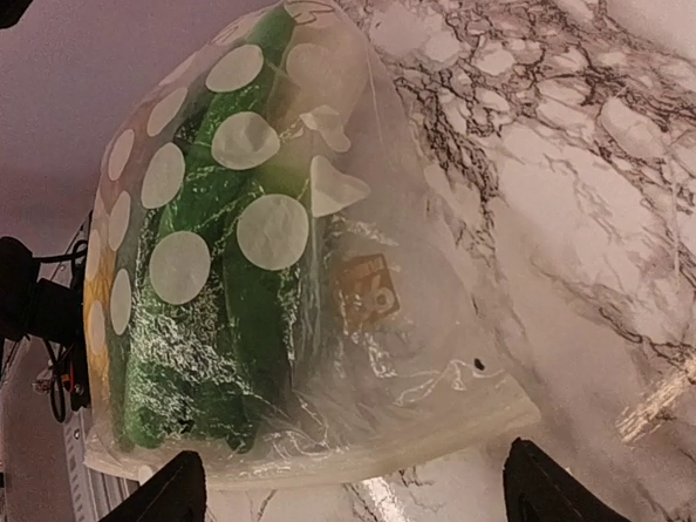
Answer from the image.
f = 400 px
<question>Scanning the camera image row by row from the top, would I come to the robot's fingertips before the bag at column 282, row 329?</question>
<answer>no</answer>
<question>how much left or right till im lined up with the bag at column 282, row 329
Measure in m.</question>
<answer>left: 0.026</answer>
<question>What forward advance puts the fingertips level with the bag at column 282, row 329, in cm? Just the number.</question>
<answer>6.6</answer>
